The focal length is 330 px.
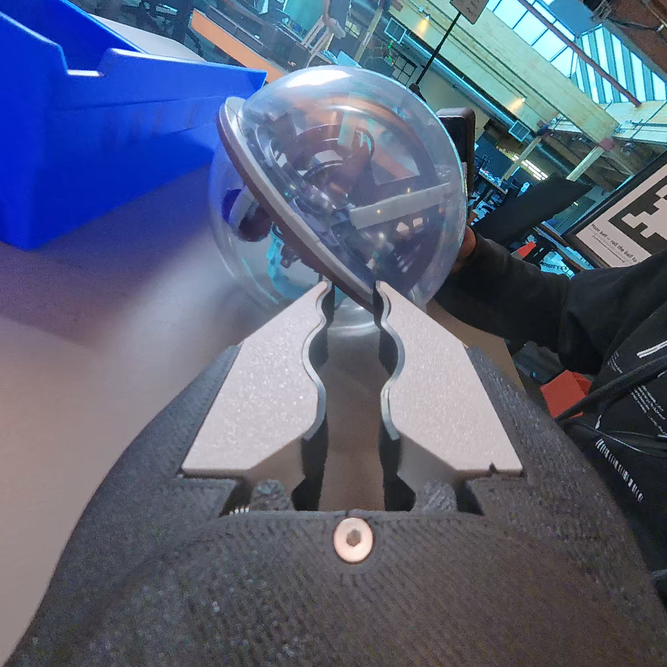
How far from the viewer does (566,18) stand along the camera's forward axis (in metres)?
3.435

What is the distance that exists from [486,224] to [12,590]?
1.513 m

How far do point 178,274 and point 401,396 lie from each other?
18.8 cm

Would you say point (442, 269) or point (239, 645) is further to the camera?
point (442, 269)

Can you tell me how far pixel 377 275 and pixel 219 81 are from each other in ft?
0.726

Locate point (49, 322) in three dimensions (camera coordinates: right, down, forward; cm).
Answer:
(-12.7, -0.6, 15.8)

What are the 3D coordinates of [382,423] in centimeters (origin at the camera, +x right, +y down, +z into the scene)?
(1.2, 2.1, 7.8)

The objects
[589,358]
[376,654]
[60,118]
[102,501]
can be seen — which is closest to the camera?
[376,654]

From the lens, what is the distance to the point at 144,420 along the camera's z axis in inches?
5.87

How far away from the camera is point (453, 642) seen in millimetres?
42

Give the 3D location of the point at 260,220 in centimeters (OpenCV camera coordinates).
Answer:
(-3.3, -5.3, 15.1)

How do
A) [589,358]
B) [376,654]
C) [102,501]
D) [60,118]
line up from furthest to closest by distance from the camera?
1. [589,358]
2. [60,118]
3. [102,501]
4. [376,654]

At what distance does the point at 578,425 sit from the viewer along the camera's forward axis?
0.308 meters

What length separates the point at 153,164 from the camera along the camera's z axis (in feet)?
0.780

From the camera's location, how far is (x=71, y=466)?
0.418 ft

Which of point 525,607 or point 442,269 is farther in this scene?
point 442,269

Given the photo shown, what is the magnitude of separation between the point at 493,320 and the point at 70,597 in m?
0.455

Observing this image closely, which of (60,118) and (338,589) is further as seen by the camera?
(60,118)

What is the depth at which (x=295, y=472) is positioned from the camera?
2.88 inches

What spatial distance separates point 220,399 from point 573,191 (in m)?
1.319

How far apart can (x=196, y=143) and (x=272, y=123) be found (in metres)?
0.189

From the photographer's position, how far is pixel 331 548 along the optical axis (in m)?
0.052

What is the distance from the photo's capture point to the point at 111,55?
14.0 cm
